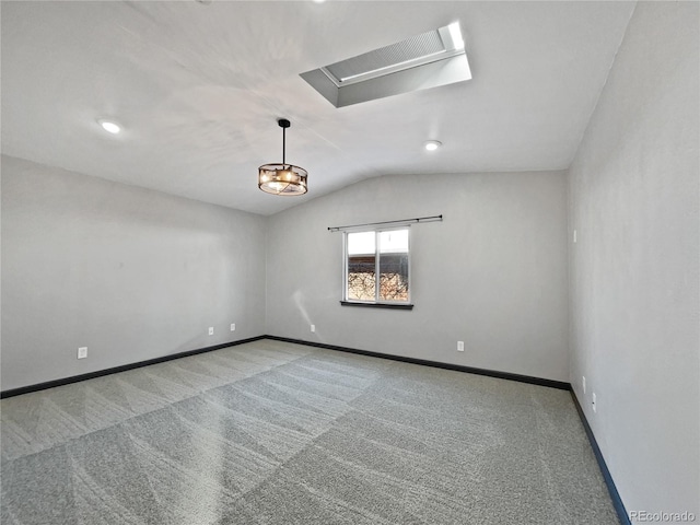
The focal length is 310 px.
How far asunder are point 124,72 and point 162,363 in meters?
3.66

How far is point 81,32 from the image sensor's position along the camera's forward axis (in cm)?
181

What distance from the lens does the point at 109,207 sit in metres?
3.91

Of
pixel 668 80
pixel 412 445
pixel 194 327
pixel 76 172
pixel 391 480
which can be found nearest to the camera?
pixel 668 80

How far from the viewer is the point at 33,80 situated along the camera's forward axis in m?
2.17

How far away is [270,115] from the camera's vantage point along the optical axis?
2.77 meters

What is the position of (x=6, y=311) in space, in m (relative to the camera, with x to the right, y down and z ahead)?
(-3.47, 0.49, 3.12)

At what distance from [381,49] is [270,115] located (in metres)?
1.11

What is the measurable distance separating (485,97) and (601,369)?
6.70 ft

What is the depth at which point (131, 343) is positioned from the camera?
4.09 m

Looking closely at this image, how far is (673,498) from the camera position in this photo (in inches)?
43.2

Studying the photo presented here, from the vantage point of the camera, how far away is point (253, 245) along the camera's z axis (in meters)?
5.80

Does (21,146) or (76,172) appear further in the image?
(76,172)

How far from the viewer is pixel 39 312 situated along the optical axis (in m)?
3.34

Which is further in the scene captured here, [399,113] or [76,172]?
[76,172]

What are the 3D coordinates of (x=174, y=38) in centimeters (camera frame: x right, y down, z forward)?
(-105, -134, 186)

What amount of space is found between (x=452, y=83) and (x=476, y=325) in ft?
9.42

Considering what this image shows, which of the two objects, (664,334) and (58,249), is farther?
(58,249)

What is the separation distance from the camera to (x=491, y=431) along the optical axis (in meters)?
2.51

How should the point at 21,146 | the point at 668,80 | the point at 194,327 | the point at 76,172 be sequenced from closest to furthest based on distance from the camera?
the point at 668,80 < the point at 21,146 < the point at 76,172 < the point at 194,327

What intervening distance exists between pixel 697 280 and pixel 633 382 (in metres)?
0.79

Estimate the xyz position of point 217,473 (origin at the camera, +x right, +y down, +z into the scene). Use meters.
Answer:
(-0.85, 1.35, 1.98)

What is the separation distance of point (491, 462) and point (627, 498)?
73 centimetres
